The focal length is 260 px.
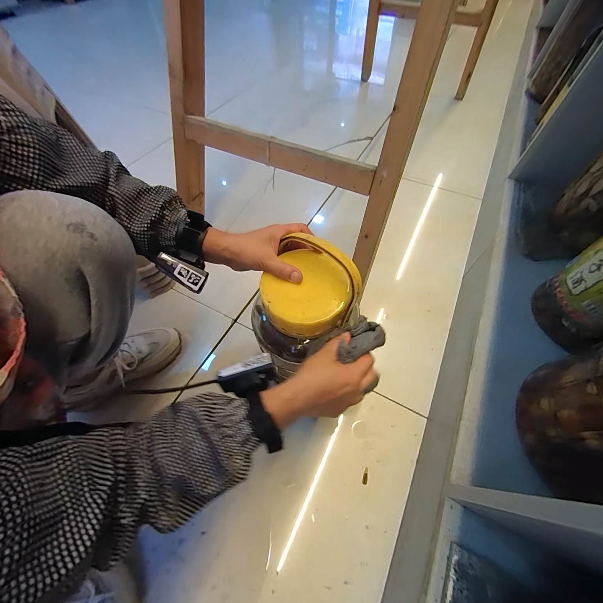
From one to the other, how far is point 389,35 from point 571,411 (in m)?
1.66

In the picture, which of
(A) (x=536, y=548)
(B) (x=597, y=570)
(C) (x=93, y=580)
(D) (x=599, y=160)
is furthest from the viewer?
(D) (x=599, y=160)

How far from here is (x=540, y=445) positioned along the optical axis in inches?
13.42

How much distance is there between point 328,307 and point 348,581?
43.5 cm

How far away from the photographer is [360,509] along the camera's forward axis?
451mm

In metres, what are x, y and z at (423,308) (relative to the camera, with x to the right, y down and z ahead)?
(0.315, 0.019, 0.668)

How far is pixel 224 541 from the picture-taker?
1.426ft

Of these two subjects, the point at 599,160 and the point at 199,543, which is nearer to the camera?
the point at 199,543

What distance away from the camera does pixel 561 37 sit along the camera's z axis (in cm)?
85.1

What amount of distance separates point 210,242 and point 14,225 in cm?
17.9

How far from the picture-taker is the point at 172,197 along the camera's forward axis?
0.35 meters

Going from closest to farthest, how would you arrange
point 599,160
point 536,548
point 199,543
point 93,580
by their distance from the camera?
point 536,548 → point 93,580 → point 199,543 → point 599,160

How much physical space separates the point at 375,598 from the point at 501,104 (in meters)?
1.64

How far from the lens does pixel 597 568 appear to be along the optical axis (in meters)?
0.25

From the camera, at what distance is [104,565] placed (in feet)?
0.74

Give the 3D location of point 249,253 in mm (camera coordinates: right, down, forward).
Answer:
(-70, -65, 351)

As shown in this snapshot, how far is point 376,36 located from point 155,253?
5.287ft

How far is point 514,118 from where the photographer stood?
1028mm

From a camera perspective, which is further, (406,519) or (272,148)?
(272,148)

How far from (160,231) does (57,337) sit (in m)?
0.16

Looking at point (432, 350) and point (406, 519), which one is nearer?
point (406, 519)

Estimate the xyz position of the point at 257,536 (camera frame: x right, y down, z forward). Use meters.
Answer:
(-0.074, 0.395, 0.437)

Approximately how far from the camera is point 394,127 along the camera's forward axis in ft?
1.32
